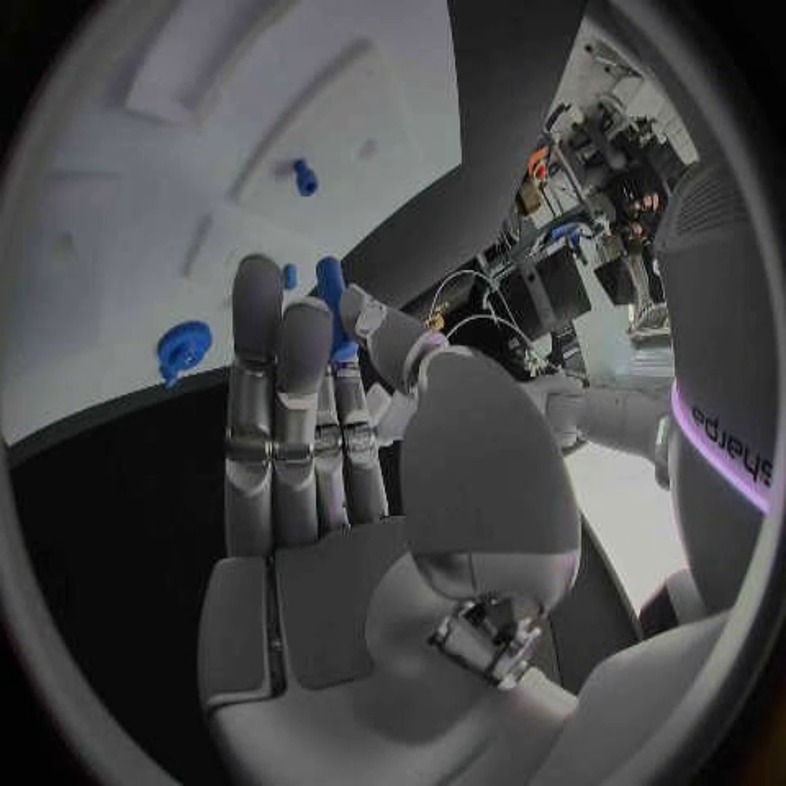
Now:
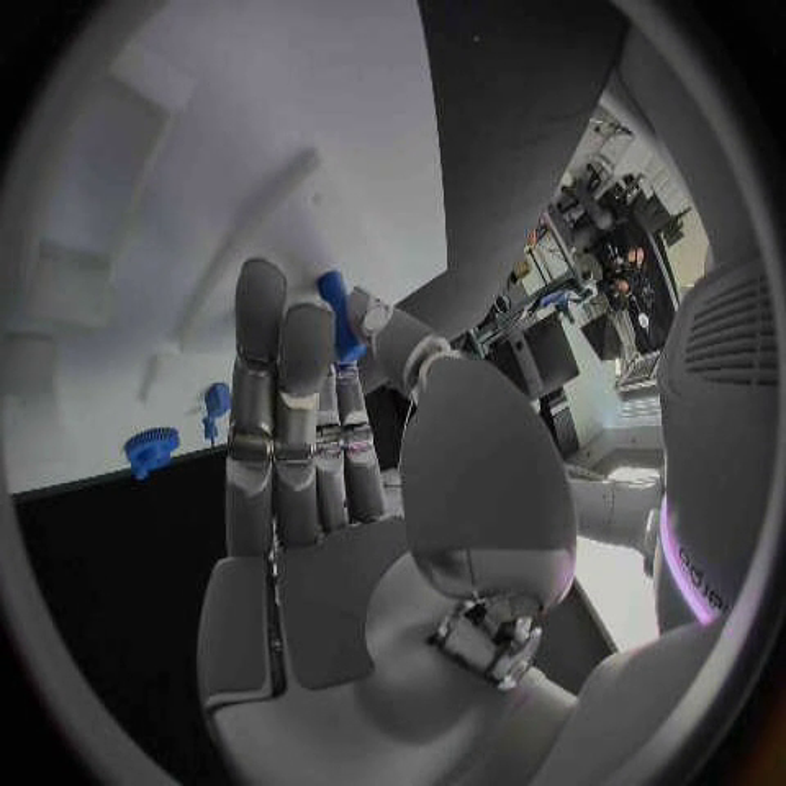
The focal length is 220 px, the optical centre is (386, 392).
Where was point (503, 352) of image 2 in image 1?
[515, 287]
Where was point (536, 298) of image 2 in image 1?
[547, 231]
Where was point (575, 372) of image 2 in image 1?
[587, 307]
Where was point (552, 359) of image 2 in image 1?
[564, 292]
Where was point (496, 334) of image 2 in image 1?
[508, 268]
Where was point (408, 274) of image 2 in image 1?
[427, 162]
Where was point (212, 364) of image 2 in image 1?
[254, 235]
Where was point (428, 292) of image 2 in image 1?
[443, 190]
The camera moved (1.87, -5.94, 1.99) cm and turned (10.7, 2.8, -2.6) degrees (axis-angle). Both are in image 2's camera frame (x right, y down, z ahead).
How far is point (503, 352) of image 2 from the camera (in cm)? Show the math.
Same point in image 1: (515, 287)
Lens distortion: too large to triangulate
Depth by eye ≈ 104.9 cm
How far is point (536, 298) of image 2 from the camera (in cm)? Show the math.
Same point in image 1: (547, 231)
Lens distortion: too large to triangulate
Depth by eye ≈ 85.6 cm
